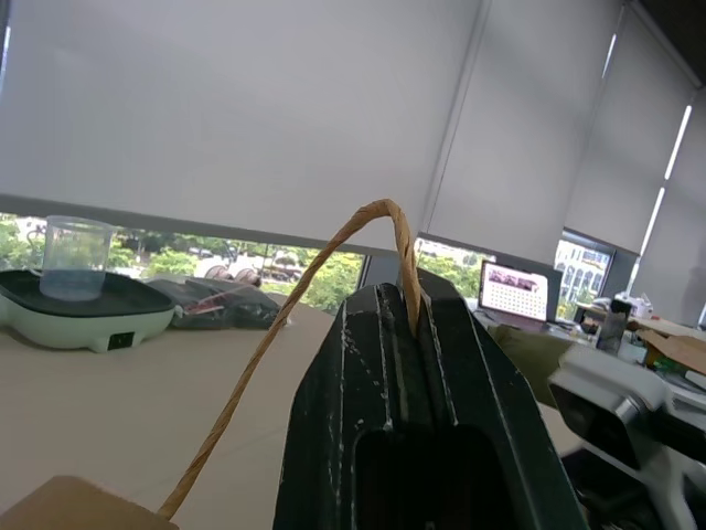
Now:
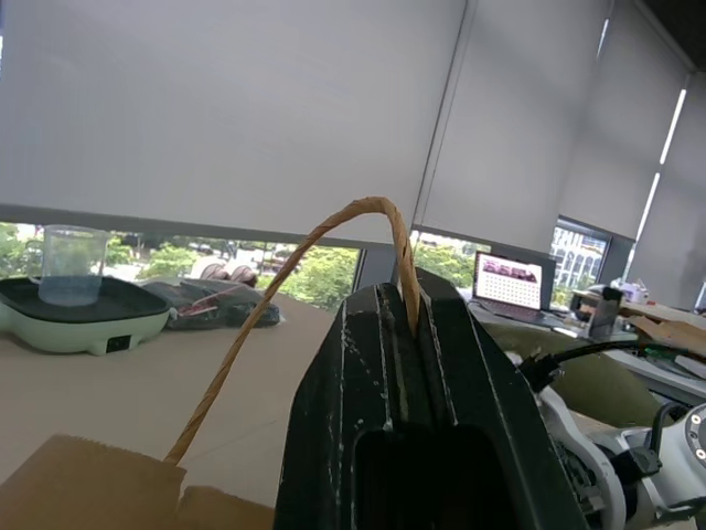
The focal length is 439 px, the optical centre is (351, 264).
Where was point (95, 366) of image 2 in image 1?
[95, 363]
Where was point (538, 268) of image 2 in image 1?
[545, 280]
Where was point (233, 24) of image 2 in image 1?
[246, 22]
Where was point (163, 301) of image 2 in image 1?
[168, 299]
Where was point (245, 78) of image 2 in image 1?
[256, 77]
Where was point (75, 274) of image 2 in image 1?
[78, 268]
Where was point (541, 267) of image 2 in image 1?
[547, 278]
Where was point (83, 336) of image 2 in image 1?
[84, 331]
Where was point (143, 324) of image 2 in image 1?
[148, 321]
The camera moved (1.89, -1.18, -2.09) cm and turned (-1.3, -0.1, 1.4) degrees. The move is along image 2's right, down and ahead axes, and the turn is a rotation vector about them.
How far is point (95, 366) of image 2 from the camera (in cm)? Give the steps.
Same point in image 1: (95, 363)
Lens distortion: small
Corrected for the turn = (95, 363) rotated by (1.3, 0.1, -1.4) degrees = (100, 359)
Disparity in y = 359 − 366 = -7 px, too small to triangulate
Estimated depth ≈ 47.1 cm
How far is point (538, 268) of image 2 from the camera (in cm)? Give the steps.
Same point in image 1: (545, 280)
Lens distortion: small
Corrected for the turn = (545, 280) rotated by (1.3, 0.1, -1.4) degrees = (546, 265)
Disparity in x = 546 − 538 = 8 px, too small to triangulate
Estimated depth ≈ 162.8 cm
